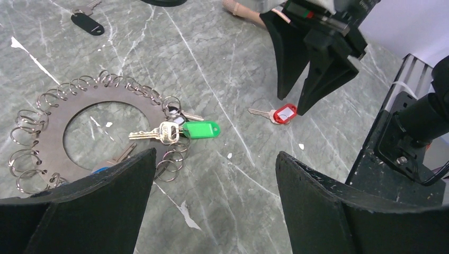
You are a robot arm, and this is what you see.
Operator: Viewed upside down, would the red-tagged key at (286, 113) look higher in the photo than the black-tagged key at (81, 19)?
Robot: yes
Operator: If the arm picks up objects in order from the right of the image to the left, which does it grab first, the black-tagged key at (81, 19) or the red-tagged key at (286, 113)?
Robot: the red-tagged key
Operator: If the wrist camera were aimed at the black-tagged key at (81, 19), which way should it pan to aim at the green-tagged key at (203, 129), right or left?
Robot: right
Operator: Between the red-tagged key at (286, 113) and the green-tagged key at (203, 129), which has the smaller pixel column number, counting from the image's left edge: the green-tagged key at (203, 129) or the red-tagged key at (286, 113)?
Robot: the green-tagged key
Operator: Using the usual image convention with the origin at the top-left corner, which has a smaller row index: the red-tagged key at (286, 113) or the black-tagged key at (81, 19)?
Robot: the black-tagged key
